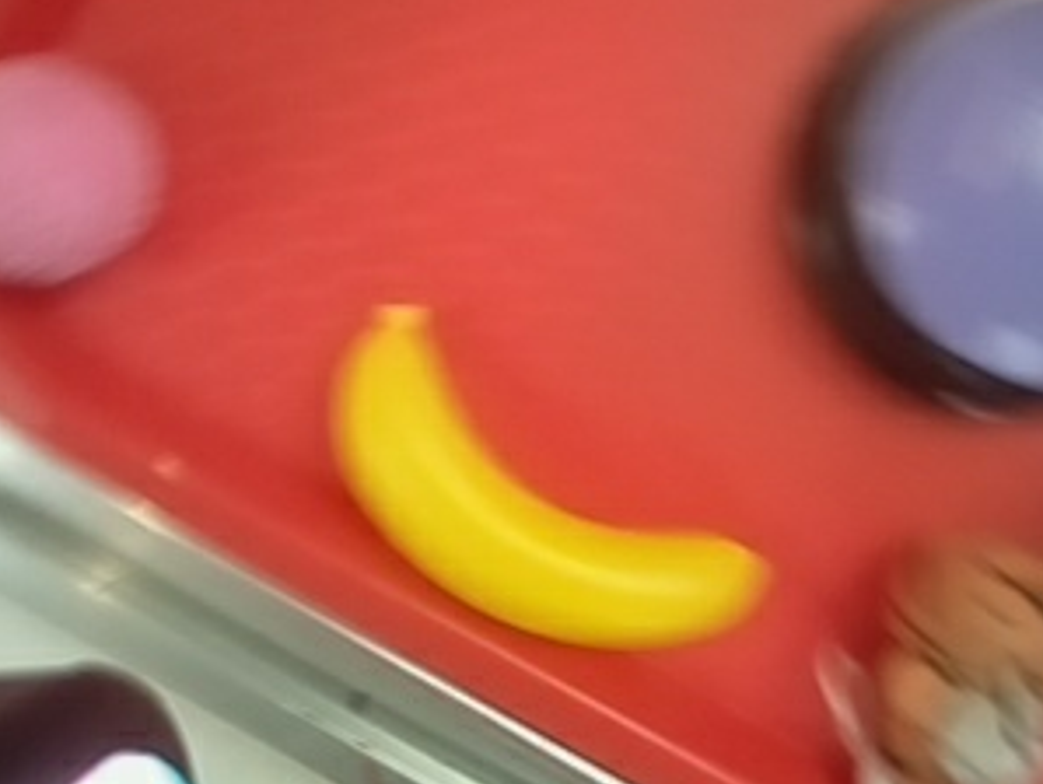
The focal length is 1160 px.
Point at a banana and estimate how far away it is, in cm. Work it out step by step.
Location: (561, 575)
Endpoints: (337, 377), (691, 640)
Size in pixels = √((691 - 337)² + (640 - 377)²) = 441 px
True size ≈ 9.0 cm
Distance = focal length × true size / size in pixels = 1160 × 9.0 / 441 = 23.7 cm
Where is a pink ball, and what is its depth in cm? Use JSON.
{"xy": [33, 173], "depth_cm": 21.0}
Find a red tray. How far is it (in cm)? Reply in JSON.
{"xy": [470, 64], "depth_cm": 24.5}
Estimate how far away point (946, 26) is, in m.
0.232
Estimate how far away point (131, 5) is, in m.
0.239
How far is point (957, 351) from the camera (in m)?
0.231
